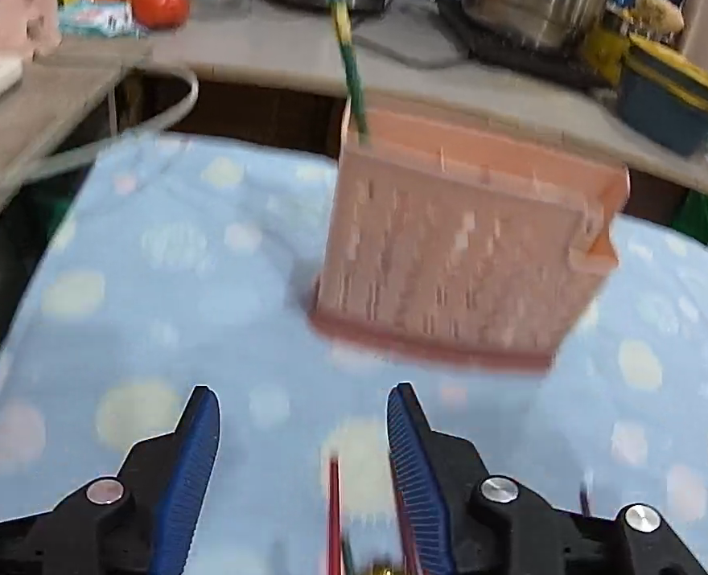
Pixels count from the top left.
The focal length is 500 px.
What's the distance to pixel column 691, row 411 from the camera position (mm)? 346 mm
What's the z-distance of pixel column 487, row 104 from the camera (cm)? 63.7 cm
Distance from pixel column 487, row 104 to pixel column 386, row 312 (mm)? 448 mm
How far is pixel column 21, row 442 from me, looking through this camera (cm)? 23.4 cm
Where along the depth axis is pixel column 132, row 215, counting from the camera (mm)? 389 mm
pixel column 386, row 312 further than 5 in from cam Yes
